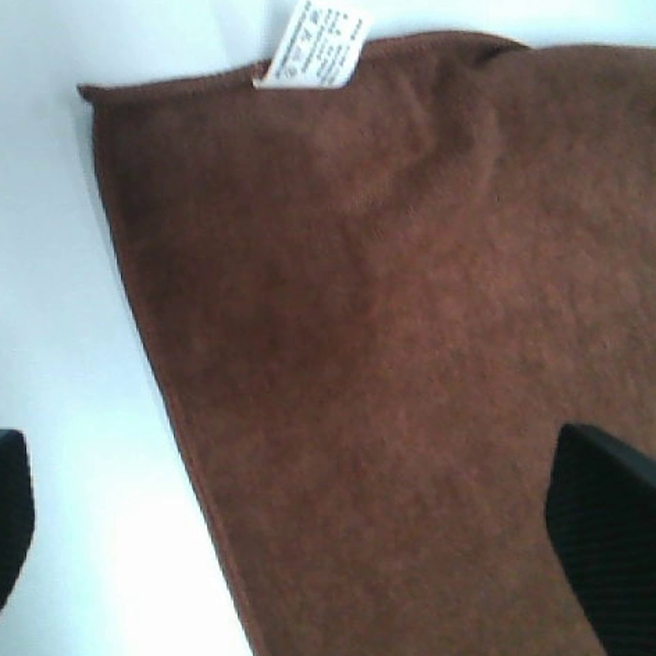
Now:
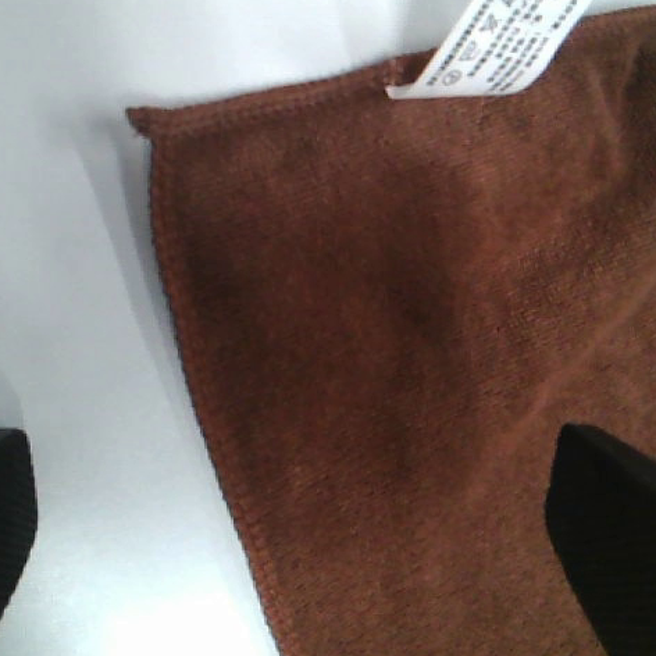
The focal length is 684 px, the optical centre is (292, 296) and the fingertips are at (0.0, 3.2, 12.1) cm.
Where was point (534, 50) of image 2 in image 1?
[342, 54]
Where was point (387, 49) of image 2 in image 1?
[253, 56]
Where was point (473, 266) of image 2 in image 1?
[322, 205]
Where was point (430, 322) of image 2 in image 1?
[292, 242]
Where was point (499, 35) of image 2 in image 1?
[315, 43]
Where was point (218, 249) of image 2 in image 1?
[139, 183]
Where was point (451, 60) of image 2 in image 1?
[286, 60]
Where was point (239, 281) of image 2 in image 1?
[154, 204]
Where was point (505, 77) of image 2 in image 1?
[327, 72]
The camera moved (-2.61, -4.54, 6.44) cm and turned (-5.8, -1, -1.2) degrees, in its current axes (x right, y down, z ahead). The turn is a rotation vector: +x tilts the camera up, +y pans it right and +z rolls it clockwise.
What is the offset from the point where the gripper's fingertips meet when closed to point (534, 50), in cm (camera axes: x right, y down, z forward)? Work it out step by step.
Same point in image 1: (342, 54)
Lens distortion: small
Without the rotation = (342, 54) rotated by (5.8, 1, 1.2) degrees = (362, -26)
Shift in x = 362 - 534 = -172 px
Pixels from centre = 362 - 292 = 70 px
Depth = (focal length * move right - pixels from centre * move ahead) / shift = (684 * (-2.61) - 70 * 6.44) / (-172) = (-1785.24 - 450.8) / (-172) = -2236.04 / (-172) = 13.0 cm
Right of the camera = (x - centre x) * depth / focal length = (534 - 292) * 13.0 / 684 = 4.6 cm
Down from the camera = (y - centre y) * depth / focal length = (50 - 296) * 13.0 / 684 = -4.7 cm
From the fingertips = (right, down, depth) - fingertips = (4.6, -4.7, 13.0) - (0.0, 3.2, 12.1) = (4.6, -7.9, 0.9) cm
Is that point where the fingertips would close? no
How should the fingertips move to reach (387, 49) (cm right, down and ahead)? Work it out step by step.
Same point in image 1: (253, 56)
Lens distortion: small
Without the rotation = (253, 56) rotated by (5.8, 1, 1.2) degrees = (270, -25)
Shift in x = 270 - 387 = -117 px
Pixels from centre = 270 - 292 = -22 px
Depth = (focal length * move right - pixels from centre * move ahead) / shift = (684 * (-2.61) - (-22) * 6.44) / (-117) = (-1785.24 - (-141.68)) / (-117) = -1643.56 / (-117) = 14.0 cm
Right of the camera = (x - centre x) * depth / focal length = (387 - 292) * 14.0 / 684 = 1.9 cm
Down from the camera = (y - centre y) * depth / focal length = (49 - 296) * 14.0 / 684 = -5.1 cm
From the fingertips = (right, down, depth) - fingertips = (1.9, -5.1, 14.0) - (0.0, 3.2, 12.1) = (1.9, -8.3, 1.9) cm
Is that point where the fingertips would close? no
